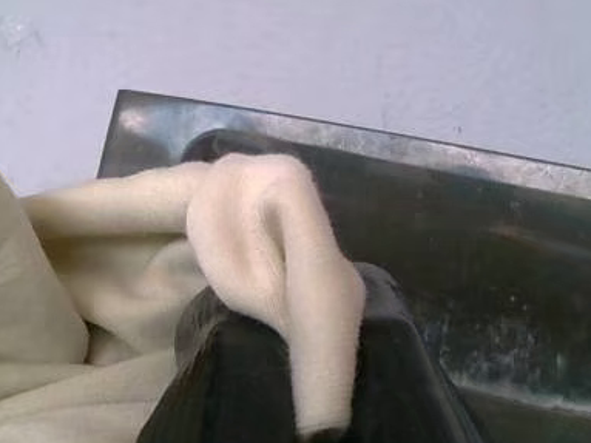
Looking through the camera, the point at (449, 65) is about 0.564 metres away.
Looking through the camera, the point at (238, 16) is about 0.587 metres away.
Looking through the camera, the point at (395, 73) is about 0.572 metres away.
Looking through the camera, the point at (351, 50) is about 0.576 metres away.
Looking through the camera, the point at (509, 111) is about 0.559 metres away.
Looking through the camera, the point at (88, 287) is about 0.092 metres away.
